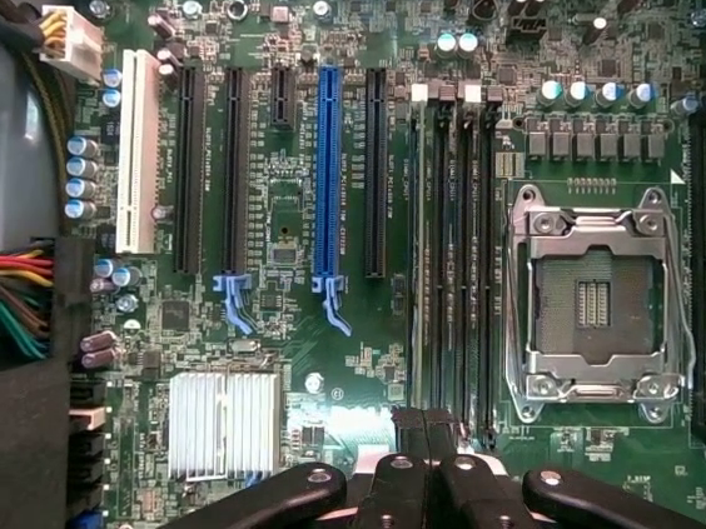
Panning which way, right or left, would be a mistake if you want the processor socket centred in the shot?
left

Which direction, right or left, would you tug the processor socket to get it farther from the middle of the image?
right

